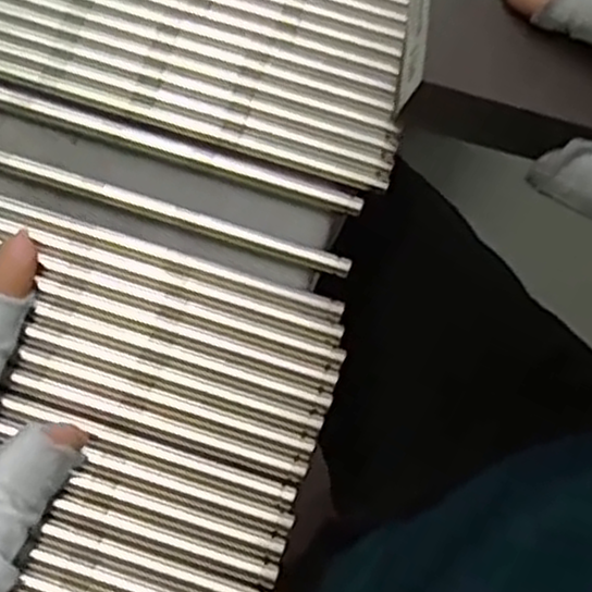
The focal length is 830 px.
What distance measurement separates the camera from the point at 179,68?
0.30 m

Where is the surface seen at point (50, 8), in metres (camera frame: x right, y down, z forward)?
(-0.094, -0.110, 0.307)

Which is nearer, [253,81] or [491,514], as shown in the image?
[253,81]

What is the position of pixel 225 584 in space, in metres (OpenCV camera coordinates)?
(-0.022, 0.088, 0.256)

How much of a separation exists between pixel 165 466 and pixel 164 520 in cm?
1.7

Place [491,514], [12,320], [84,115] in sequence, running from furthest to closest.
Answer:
[491,514], [84,115], [12,320]

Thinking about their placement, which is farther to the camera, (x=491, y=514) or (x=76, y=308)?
(x=491, y=514)

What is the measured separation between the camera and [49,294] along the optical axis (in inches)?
10.77

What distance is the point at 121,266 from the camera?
280mm

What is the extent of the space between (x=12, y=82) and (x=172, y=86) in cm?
5.9

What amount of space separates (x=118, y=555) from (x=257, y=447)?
0.05 m

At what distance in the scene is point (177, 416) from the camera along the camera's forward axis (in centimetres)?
26.8

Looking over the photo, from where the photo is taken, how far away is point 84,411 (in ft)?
0.87

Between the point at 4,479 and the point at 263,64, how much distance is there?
0.572 ft

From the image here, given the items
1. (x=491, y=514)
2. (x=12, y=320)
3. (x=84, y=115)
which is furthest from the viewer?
(x=491, y=514)

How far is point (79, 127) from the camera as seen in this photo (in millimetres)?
295

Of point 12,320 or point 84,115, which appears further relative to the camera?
point 84,115

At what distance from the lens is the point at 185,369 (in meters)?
0.27

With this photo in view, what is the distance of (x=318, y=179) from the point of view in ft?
0.99

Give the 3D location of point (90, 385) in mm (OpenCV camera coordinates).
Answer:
(-67, 29, 267)

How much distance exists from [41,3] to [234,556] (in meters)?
0.21

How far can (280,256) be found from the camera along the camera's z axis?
29.1 cm

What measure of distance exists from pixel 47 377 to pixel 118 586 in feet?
0.23
